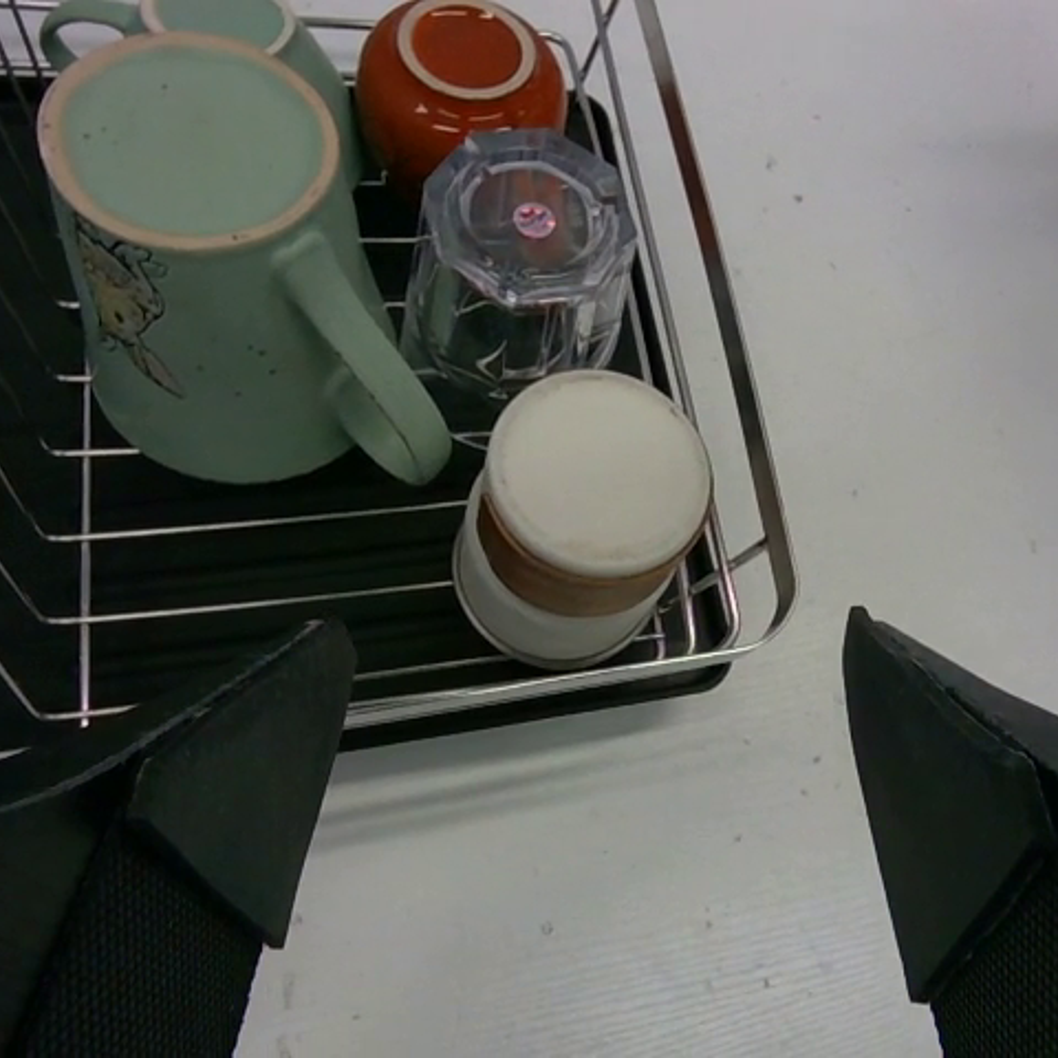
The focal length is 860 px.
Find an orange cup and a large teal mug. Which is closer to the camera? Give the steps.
Orange cup: pixel (461, 78), depth ≈ 31.3 cm
Large teal mug: pixel (192, 243), depth ≈ 21.3 cm
Comparison: 21.3 < 31.3
Answer: large teal mug
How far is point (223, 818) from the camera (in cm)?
10.8
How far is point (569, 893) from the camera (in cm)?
33.8
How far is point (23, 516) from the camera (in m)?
0.29
